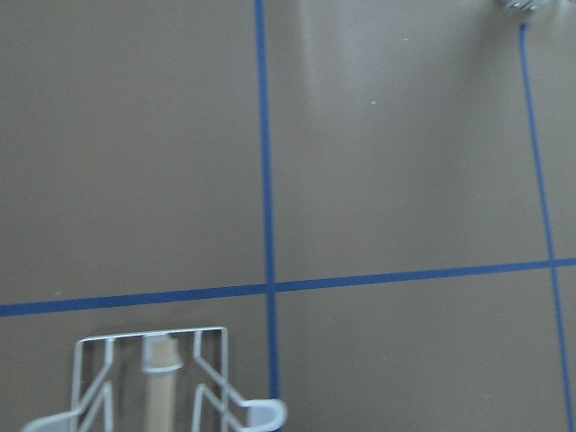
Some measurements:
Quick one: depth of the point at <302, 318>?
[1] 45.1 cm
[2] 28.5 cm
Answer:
1
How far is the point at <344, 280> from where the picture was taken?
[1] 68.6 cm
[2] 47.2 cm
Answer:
2
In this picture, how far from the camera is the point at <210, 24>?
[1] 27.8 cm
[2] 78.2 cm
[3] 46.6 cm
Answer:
3
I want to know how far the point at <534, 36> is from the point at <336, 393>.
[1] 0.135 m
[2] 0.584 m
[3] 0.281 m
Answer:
2
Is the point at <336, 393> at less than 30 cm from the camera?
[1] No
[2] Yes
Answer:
1
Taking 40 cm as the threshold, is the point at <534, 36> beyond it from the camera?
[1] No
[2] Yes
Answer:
2
